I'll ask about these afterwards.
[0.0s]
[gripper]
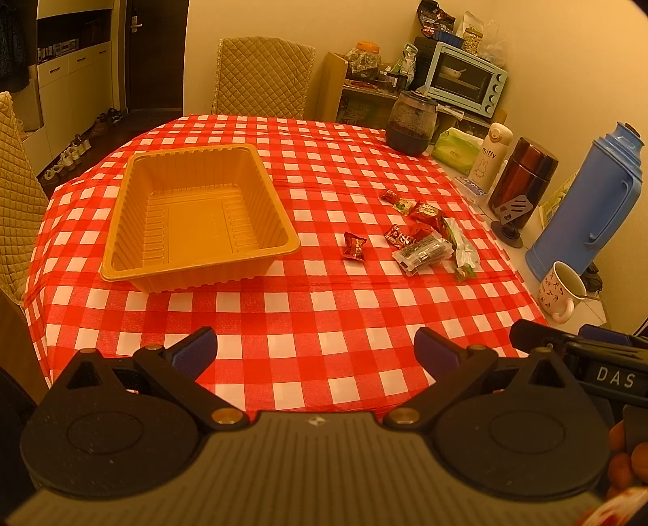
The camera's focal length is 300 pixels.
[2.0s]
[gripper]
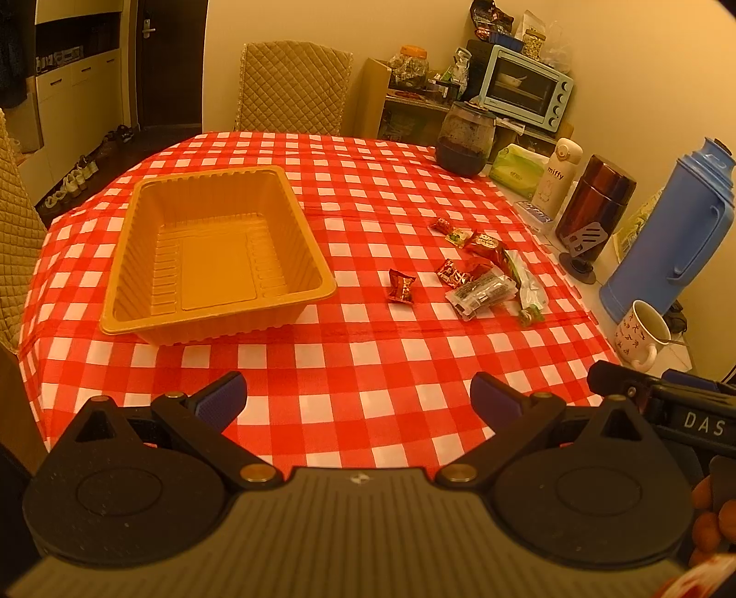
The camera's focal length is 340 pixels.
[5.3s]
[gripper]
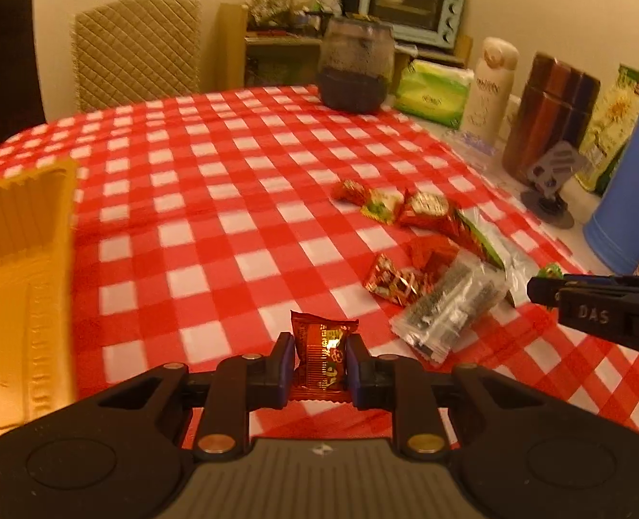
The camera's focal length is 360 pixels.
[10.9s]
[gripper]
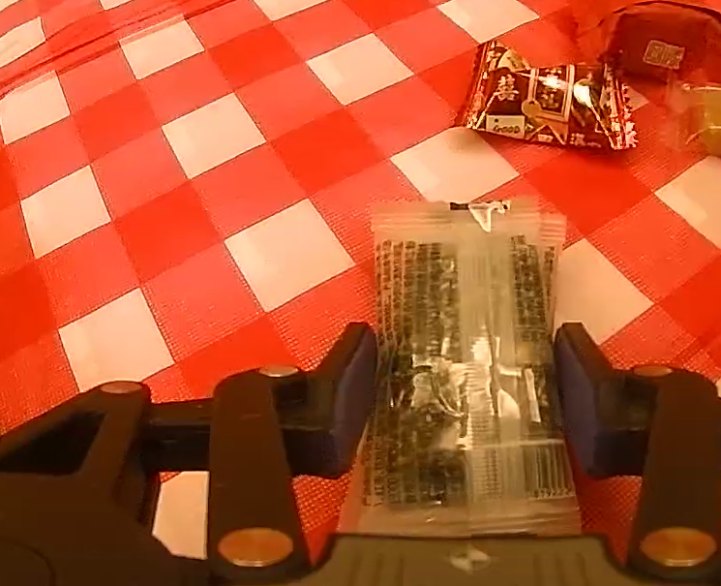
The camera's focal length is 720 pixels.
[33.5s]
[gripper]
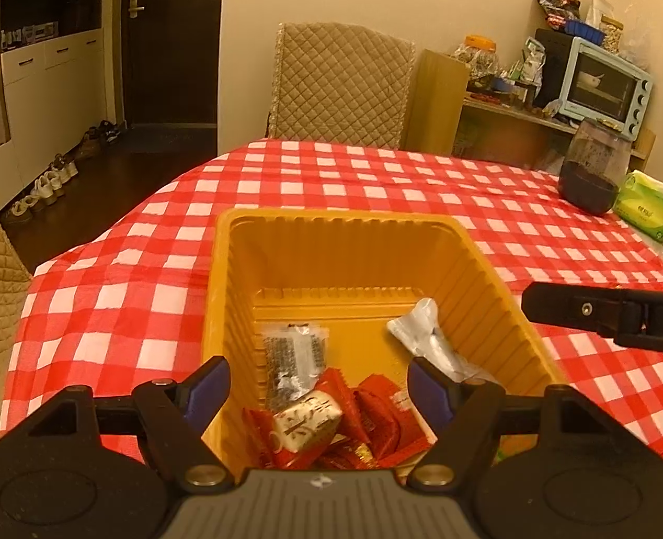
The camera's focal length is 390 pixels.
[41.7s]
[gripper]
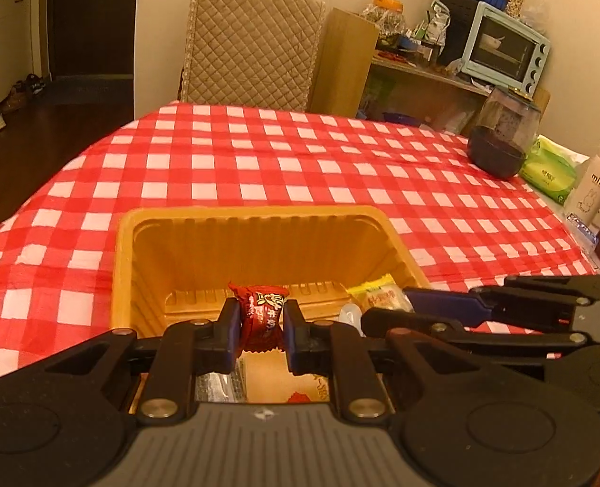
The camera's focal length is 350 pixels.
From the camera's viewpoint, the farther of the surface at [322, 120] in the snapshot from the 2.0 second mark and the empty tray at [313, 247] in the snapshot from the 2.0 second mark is the surface at [322, 120] in the snapshot from the 2.0 second mark.
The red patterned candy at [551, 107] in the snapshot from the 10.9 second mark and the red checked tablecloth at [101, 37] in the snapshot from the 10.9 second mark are 18.3 centimetres apart.
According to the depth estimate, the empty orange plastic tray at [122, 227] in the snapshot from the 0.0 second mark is 31.1 centimetres from the camera.
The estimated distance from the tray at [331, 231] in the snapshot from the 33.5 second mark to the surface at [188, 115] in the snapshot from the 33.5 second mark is 301.0 centimetres.
